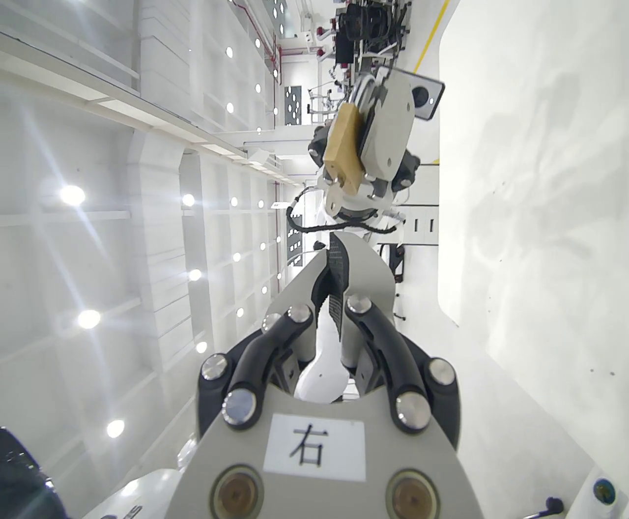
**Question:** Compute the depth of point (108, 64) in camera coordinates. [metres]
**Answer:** 2.838 metres

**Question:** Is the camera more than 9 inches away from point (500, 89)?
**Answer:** Yes

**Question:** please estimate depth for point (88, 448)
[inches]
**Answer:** 94.6 inches

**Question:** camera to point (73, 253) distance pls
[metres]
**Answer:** 2.511 metres

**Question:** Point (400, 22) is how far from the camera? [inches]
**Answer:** 142.1 inches

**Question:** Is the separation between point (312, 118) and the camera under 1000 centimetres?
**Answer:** Yes

